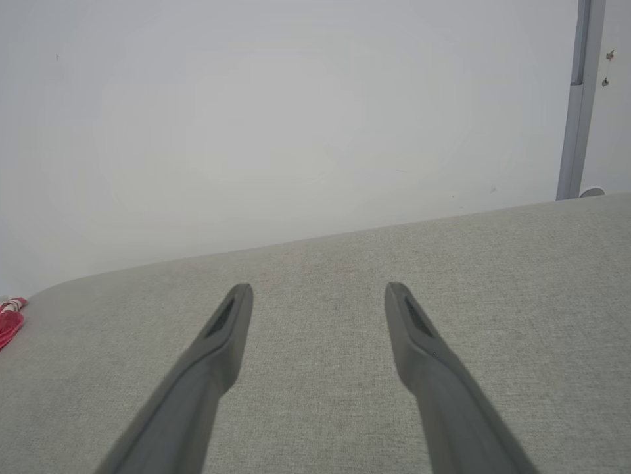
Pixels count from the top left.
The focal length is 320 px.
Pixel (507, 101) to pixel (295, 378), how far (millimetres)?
521
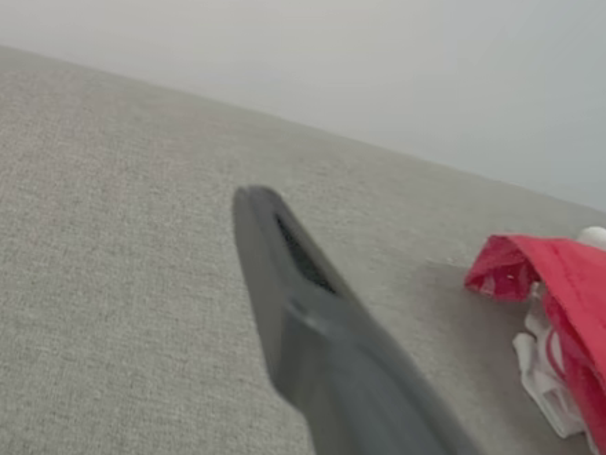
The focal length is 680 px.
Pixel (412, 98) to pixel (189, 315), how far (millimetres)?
511
